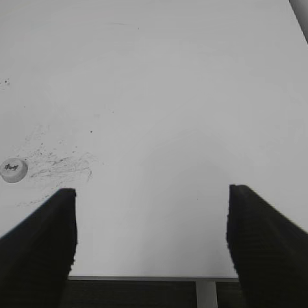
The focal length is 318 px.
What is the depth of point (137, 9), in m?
0.614
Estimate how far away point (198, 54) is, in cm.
53.7
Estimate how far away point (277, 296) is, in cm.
7.9
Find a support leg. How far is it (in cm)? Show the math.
Location: (206, 295)
Edge pixels: (196, 296), (216, 295)
Span in the image = sqrt((216 - 196)**2 + (296 - 295)**2) = 20 px
True span ~ 5.9 cm
Distance = focal length * true span / span in the image = 318 * 5.9 / 20 = 93.8 cm
